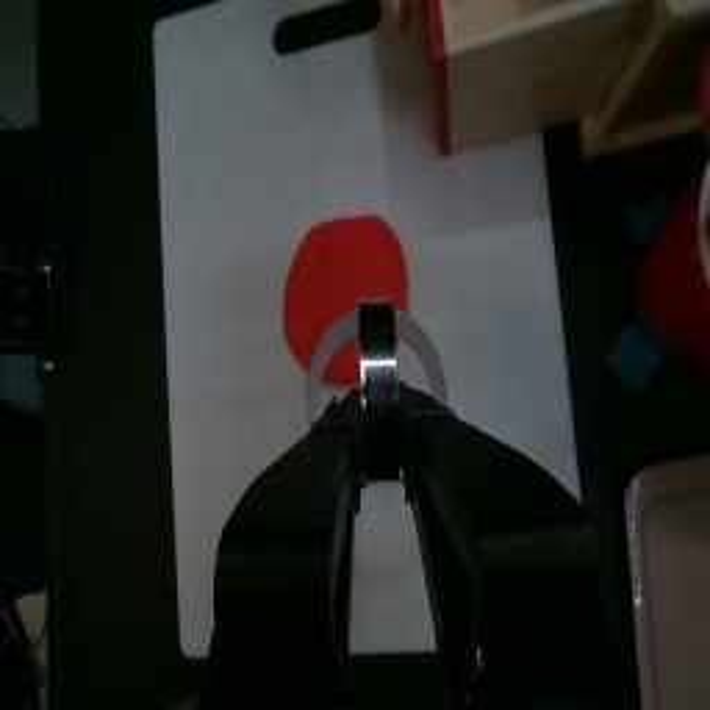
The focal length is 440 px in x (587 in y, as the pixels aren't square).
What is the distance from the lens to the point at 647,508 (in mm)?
253

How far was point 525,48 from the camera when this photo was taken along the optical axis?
0.208 meters

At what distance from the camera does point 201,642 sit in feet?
0.999

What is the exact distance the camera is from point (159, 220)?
1.088 feet

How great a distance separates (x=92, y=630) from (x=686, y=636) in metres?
0.394

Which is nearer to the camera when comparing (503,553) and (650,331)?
(503,553)

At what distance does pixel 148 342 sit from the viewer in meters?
0.328

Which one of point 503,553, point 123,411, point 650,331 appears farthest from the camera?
point 123,411

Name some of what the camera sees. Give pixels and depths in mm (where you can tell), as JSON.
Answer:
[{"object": "cutter", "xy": [370, 356]}, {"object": "red dough", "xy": [348, 278], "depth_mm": 292}]

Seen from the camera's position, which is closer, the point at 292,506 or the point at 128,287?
the point at 292,506

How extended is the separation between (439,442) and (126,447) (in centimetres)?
30.0

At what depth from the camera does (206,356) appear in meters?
0.313

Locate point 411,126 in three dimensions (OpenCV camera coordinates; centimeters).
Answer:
(4.1, -11.9, 29.8)

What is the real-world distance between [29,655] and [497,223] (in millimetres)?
422

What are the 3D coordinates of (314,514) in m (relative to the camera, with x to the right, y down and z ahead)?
(-0.007, 0.021, 0.078)

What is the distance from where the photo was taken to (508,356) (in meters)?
0.274

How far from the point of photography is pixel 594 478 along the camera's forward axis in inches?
10.31

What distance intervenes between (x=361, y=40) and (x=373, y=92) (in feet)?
0.105
